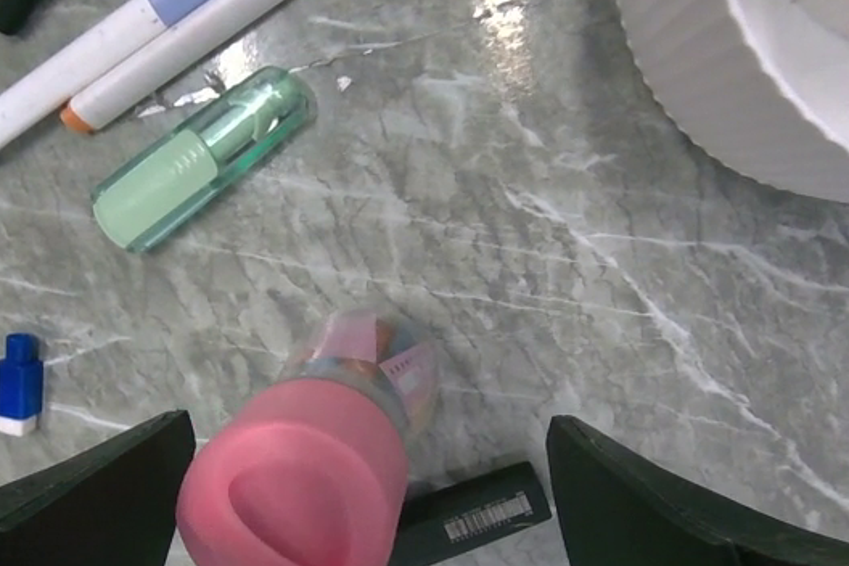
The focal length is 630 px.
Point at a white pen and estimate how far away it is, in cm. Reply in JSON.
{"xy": [238, 5], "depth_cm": 20.3}
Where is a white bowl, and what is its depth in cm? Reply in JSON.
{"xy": [785, 98], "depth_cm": 12.1}
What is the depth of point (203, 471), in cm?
11.3
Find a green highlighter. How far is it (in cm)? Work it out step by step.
Location: (156, 192)
Opposite edges: (105, 233), (299, 80)
Apparent span = sqrt((299 - 105)^2 + (233 - 80)^2) = 247 px
Real span ≈ 8.6 cm
Depth = focal length * real span / apparent span = 630 * 8.6 / 247 = 21.9 cm
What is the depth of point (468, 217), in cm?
21.9
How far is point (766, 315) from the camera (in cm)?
21.5
